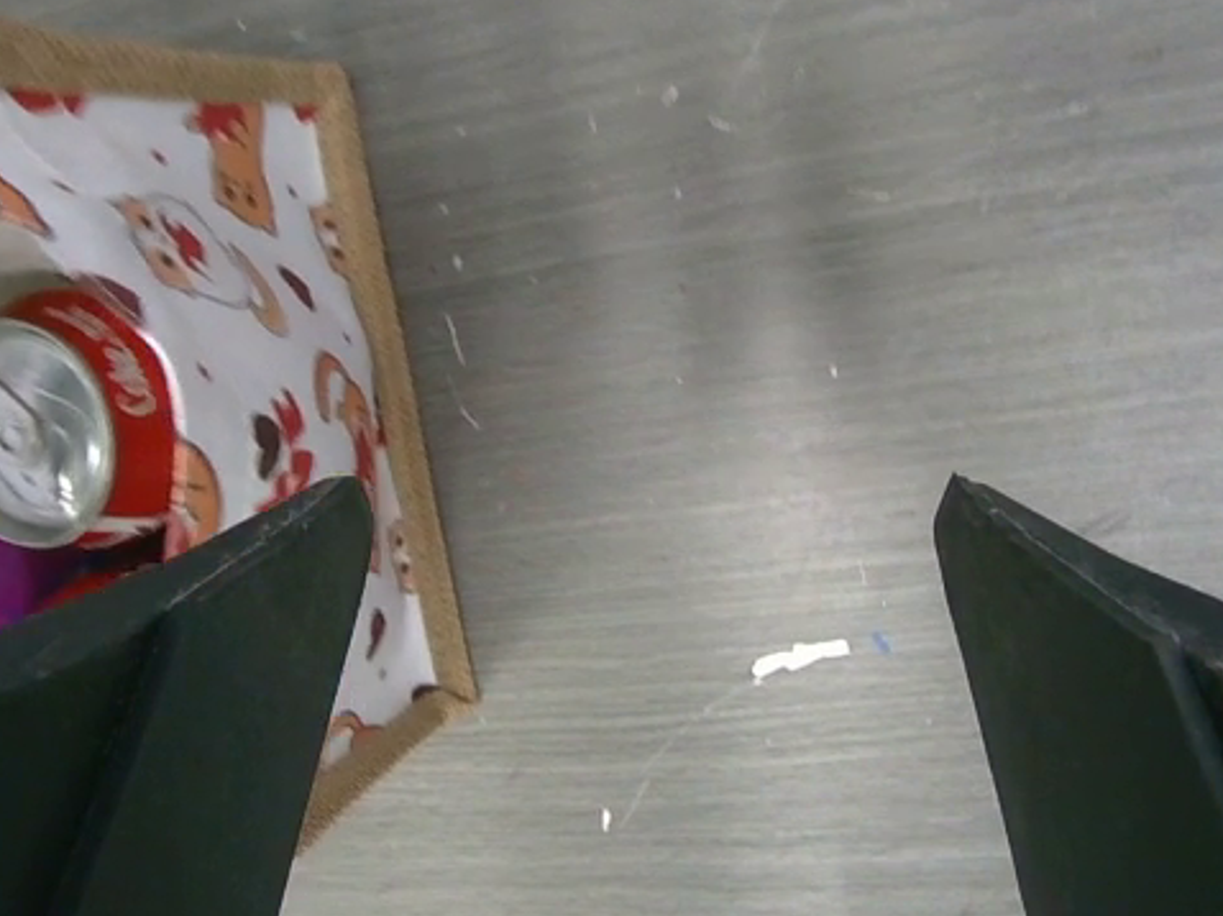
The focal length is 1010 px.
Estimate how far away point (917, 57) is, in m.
0.284
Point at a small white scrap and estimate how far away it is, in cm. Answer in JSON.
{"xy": [789, 661], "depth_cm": 31.8}
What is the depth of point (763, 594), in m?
0.317
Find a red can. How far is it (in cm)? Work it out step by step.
Location: (49, 431)
Opposite edges: (47, 290), (47, 546)
Size in the image = 546 - 290 = 256 px
Physical size ≈ 6.1 cm
Depth = focal length · physical size / size in the image = 1010 · 6.1 / 256 = 24.1 cm
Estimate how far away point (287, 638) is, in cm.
12.0
